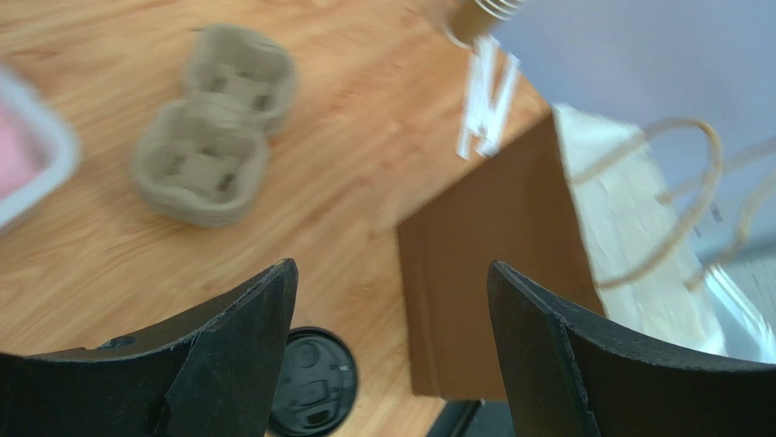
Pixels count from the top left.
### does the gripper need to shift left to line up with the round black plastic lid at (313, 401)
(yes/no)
yes

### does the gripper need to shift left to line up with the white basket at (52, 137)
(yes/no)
yes

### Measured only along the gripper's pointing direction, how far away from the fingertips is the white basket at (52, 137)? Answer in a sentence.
Along where the gripper points, the separation between its tips and the white basket at (52, 137) is 14.5 centimeters.

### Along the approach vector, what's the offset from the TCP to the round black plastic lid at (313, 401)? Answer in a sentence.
Counting only the direction the gripper points, the round black plastic lid at (313, 401) is ahead of the jaw tips by 0.6 centimeters.

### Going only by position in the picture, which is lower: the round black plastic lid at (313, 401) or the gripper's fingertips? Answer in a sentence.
In the picture, the round black plastic lid at (313, 401) appears lower than the gripper's fingertips.

